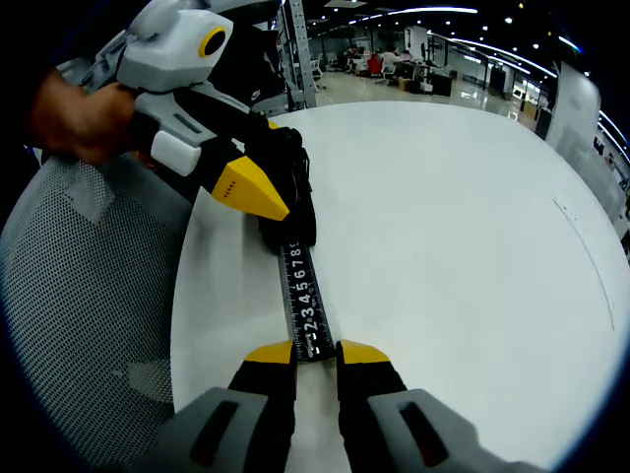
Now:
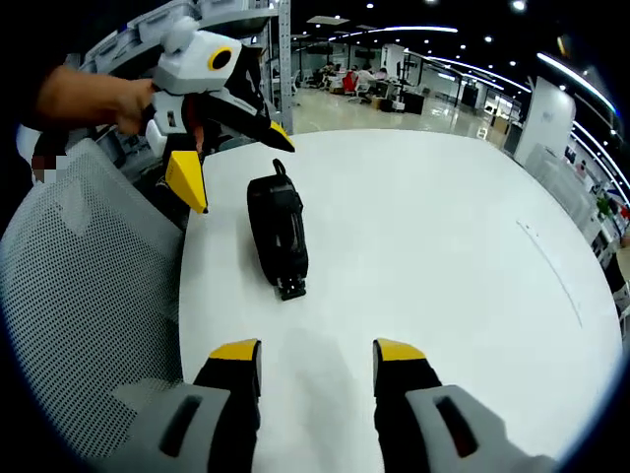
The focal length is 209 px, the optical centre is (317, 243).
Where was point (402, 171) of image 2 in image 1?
[428, 144]
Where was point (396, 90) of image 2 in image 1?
[422, 71]
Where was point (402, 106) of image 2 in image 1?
[430, 88]
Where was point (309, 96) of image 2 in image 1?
[335, 79]
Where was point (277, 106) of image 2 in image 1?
[299, 86]
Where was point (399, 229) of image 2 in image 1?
[424, 202]
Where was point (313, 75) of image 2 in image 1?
[337, 58]
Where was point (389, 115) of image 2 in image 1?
[417, 97]
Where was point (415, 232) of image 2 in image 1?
[443, 206]
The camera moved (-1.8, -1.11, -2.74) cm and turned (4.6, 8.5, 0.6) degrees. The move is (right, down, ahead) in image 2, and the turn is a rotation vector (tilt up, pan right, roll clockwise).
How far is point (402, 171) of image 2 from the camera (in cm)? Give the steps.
Match in image 1: (428, 144)
Lens distortion: too large to triangulate
Depth ≈ 35.9 cm
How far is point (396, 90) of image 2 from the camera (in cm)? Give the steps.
Match in image 1: (422, 71)
Lens distortion: too large to triangulate
Depth ≈ 362.0 cm
